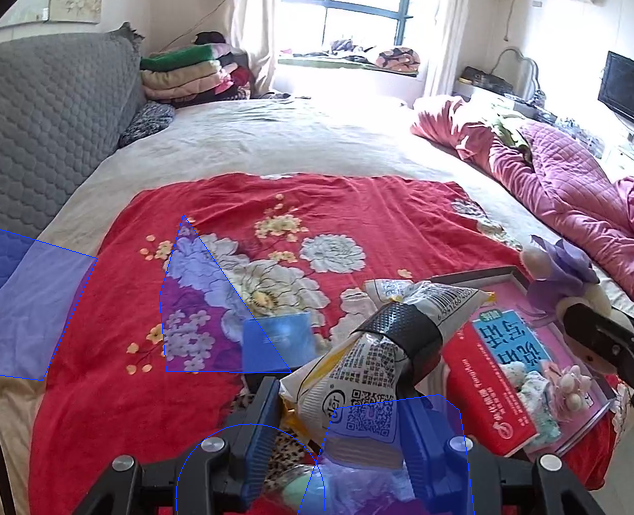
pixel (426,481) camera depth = 5.7 cm
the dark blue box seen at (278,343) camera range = 30.0 cm
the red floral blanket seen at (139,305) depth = 39.4 cm
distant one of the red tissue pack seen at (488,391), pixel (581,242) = Pixel (581,242)
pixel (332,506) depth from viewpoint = 18.8 cm
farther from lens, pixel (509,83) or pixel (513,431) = Pixel (509,83)
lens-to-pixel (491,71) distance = 260.8 cm
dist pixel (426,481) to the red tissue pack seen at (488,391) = 22.9 cm
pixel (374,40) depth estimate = 294.5 cm
